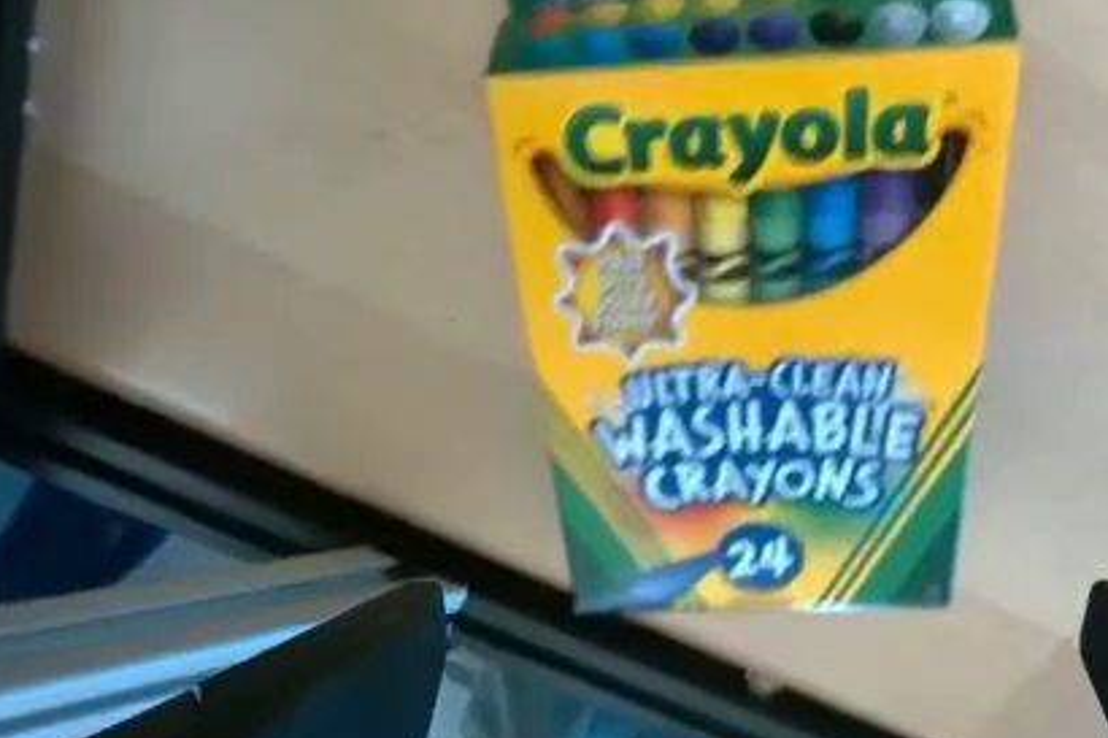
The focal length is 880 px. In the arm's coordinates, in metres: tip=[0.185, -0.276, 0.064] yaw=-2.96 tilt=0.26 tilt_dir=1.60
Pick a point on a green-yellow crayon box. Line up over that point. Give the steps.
Green-yellow crayon box: at (741, 298)
Where the gripper would land: (741, 430)
Gap right in the picture ≈ -0.001 m
Gap up in the picture ≈ 0.023 m
Picture right, in the arm's axes = (cos(yaw), sin(yaw)) = (cos(-2.96), sin(-2.96)) = (-0.984, -0.181)
Picture up, in the arm's axes = (-sin(yaw), cos(yaw)) = (0.181, -0.984)
Move = gap right × picture right + gap up × picture up = -0.001 × (-0.984, -0.181) + 0.023 × (0.181, -0.984) = (0.005, -0.022) m
New position = tip + move = (0.185, -0.276) + (0.005, -0.022) = (0.190, -0.298) m
Distance to move = √(0.005² + (-0.022)²) = 0.023 m
Lined up to begin with (within 0.02 m)? 0.023 ≥ 0.02, so no
